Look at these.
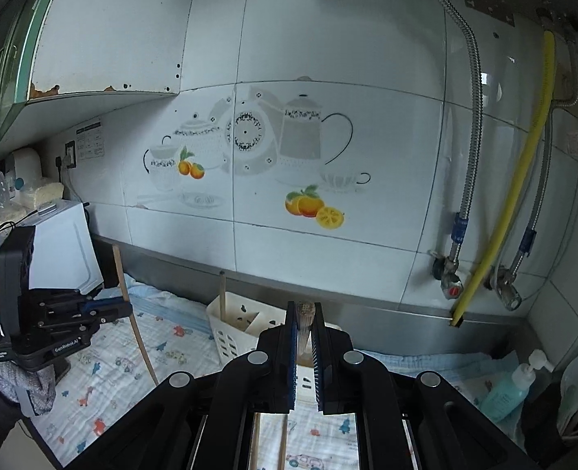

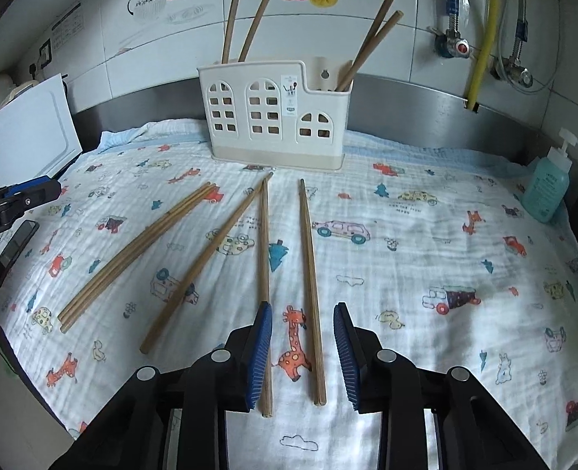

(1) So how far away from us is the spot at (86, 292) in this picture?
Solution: 0.183 meters
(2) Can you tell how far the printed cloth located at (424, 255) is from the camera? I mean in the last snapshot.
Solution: 0.210 meters
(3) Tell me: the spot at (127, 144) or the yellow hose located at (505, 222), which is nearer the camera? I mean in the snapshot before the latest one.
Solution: the yellow hose located at (505, 222)
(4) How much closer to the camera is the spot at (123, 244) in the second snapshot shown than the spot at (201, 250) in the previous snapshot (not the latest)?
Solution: 0.282 meters
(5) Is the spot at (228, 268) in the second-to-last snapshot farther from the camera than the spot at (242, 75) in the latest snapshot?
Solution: yes
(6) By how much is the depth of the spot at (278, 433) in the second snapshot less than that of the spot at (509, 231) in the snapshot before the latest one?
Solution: 0.178 meters
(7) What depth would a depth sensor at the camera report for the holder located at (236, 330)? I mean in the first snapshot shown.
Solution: 0.324 meters
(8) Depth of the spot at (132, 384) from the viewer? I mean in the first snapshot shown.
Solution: 0.333 meters
